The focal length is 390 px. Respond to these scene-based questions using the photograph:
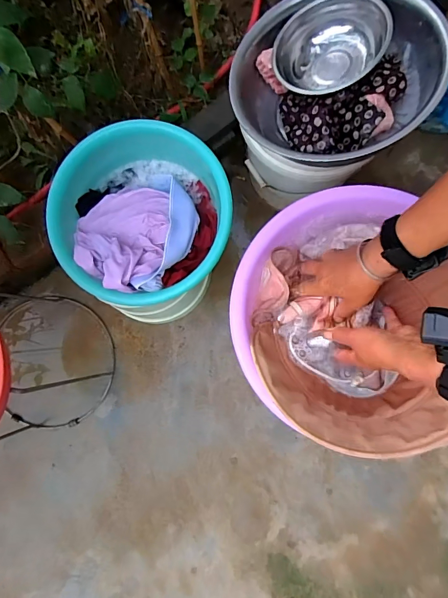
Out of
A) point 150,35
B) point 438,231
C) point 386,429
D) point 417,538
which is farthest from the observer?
point 417,538

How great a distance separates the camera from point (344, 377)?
54.1 centimetres

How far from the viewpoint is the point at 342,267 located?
1.603ft

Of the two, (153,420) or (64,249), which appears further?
(153,420)

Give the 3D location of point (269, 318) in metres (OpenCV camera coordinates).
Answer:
(0.064, 0.027, 0.547)

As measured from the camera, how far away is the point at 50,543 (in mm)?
995

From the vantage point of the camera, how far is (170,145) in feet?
2.509

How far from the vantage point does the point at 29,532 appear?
1.002 metres

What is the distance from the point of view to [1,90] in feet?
2.303

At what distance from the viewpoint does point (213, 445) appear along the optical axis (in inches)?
40.24

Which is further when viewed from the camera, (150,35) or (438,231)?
(150,35)

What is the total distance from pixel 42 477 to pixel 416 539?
37.89 inches

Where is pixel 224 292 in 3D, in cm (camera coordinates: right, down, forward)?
(0.1, -1.9, 106.9)

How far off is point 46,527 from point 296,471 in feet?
2.161

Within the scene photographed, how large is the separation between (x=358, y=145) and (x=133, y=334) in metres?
0.711

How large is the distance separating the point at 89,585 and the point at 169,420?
439 millimetres

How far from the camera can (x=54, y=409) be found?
3.457 feet

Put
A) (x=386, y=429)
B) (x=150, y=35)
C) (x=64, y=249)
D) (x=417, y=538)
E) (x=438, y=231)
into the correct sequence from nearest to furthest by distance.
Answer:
(x=438, y=231) < (x=386, y=429) < (x=64, y=249) < (x=150, y=35) < (x=417, y=538)

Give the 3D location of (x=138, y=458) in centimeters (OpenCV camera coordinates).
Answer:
(-22.2, 41.6, 101.6)

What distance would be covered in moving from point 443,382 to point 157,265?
1.642ft

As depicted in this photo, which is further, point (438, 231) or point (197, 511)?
point (197, 511)

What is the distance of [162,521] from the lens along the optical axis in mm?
1000

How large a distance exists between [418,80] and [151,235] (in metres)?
0.563
